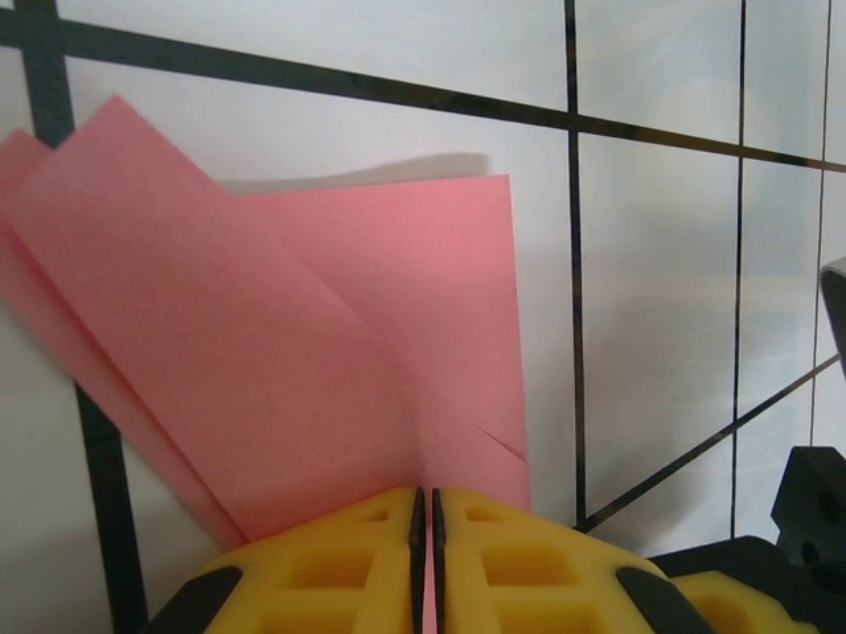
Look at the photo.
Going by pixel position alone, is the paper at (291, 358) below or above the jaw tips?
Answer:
Above.
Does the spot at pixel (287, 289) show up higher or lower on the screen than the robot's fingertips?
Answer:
Higher.
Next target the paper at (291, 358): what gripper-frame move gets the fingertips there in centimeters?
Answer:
2.0 centimeters to the left; 3.3 centimeters up; 0.2 centimeters back.
